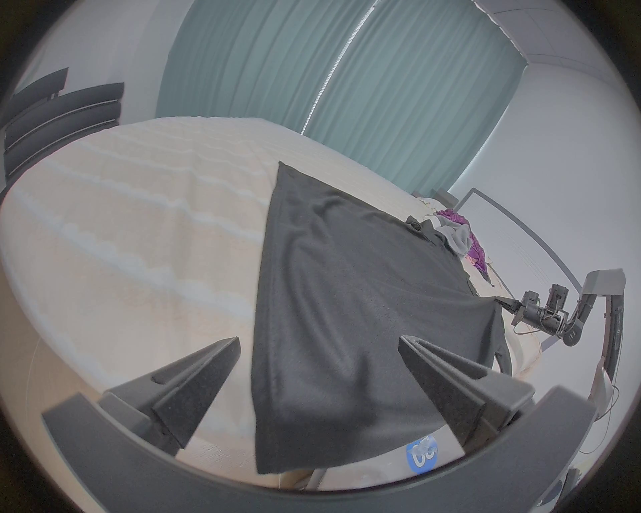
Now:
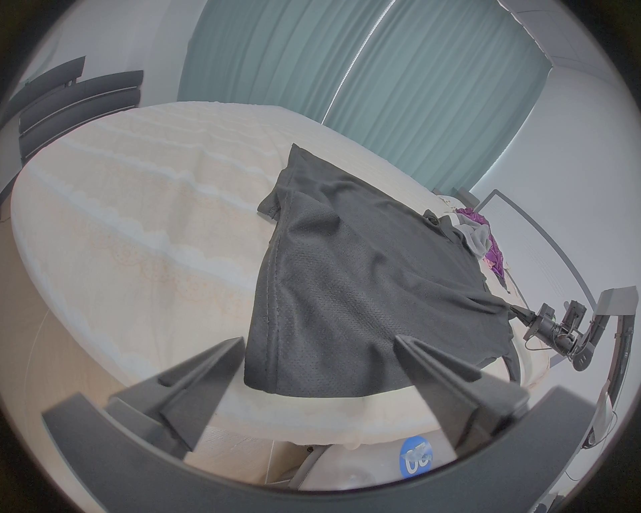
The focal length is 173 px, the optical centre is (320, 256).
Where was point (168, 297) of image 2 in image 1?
[183, 333]
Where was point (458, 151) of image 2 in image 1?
[436, 154]
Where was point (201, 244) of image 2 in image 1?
[207, 277]
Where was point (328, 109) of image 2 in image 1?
[308, 116]
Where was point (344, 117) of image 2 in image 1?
[324, 124]
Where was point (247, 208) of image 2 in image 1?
[244, 234]
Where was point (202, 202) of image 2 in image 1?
[200, 233]
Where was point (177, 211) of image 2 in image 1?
[177, 244]
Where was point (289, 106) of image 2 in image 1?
[271, 116]
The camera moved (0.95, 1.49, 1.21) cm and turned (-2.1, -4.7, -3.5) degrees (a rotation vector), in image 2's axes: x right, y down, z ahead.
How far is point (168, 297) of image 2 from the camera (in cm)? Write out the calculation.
In image 1: (183, 333)
Lens distortion: too large to triangulate
Depth ≈ 7.9 cm
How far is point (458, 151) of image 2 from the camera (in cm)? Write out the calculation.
In image 1: (436, 154)
Lens distortion: too large to triangulate
Depth ≈ 125.1 cm
